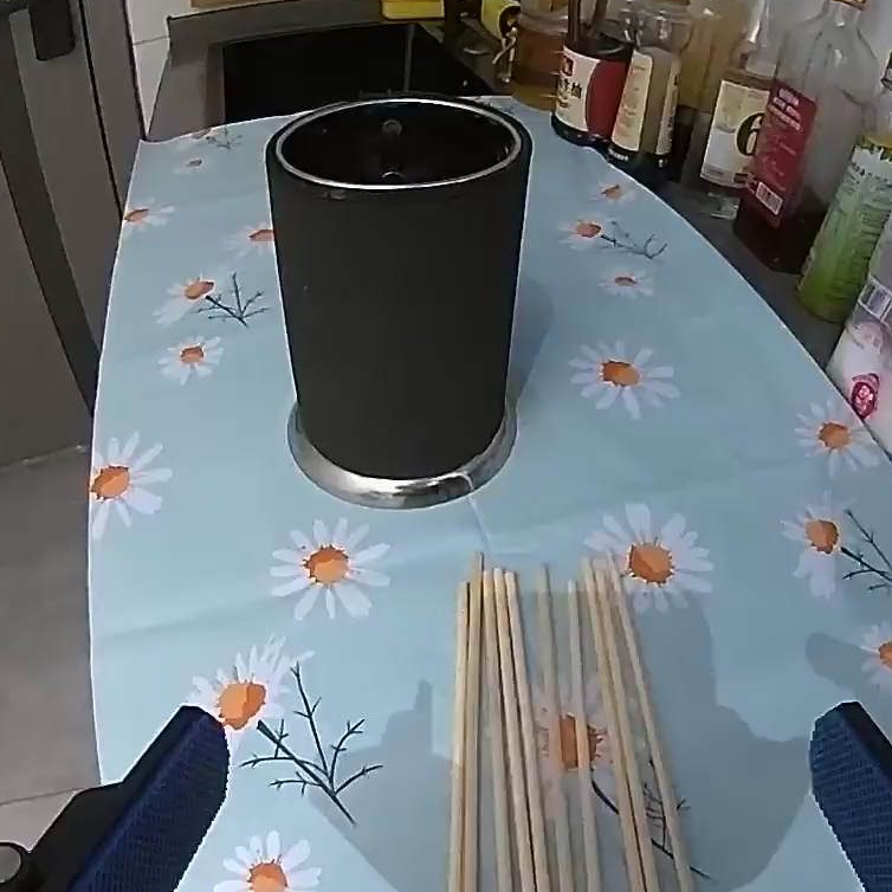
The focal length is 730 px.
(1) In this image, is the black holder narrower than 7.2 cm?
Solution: no
